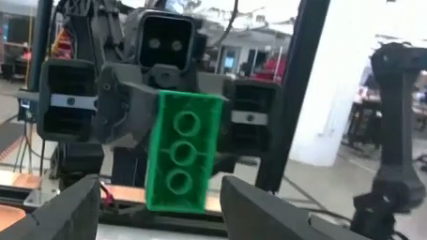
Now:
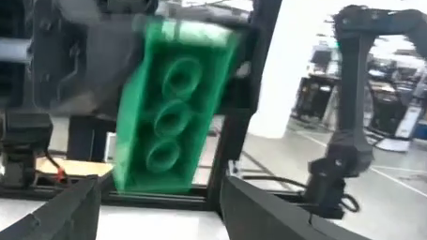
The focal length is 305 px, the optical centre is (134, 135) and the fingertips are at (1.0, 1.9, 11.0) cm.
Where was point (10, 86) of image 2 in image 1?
[82, 126]
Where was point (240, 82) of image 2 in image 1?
[261, 129]
